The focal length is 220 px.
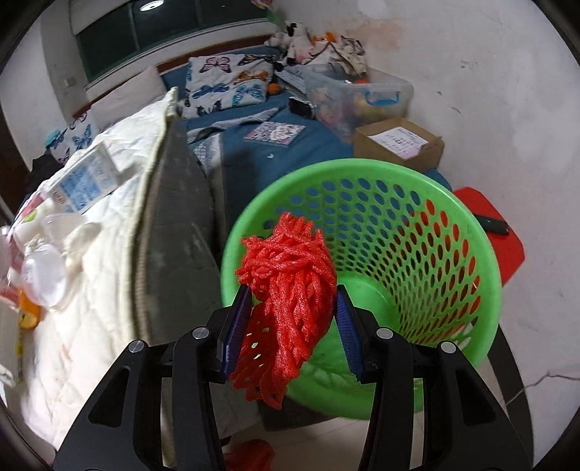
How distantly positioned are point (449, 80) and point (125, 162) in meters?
0.862

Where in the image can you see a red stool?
(510, 256)

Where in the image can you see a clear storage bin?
[359, 94]

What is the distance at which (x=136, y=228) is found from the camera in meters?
0.176

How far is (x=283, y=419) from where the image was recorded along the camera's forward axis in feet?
0.893

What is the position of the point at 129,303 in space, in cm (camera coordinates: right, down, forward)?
(-12.3, 5.3, 13.0)

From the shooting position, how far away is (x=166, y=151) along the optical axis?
0.294m

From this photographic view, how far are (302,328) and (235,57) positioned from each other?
161.3 cm

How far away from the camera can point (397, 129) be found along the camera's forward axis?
702 millimetres

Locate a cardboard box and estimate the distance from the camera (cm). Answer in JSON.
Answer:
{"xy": [399, 143], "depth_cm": 64.9}

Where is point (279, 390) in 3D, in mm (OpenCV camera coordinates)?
(-6, 76, 89)

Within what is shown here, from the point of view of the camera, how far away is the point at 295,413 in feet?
0.908

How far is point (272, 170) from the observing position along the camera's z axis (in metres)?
0.697

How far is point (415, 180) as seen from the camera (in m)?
0.234

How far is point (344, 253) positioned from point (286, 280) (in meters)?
0.280

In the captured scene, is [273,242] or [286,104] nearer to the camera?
[273,242]

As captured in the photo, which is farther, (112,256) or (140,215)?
(140,215)

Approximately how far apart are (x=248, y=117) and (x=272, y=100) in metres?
0.291

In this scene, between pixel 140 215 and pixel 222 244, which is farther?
pixel 222 244

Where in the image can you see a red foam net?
[290, 290]

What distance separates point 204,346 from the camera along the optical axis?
0.067 metres

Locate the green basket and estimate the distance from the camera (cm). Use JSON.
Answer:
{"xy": [399, 203], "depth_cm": 26.4}
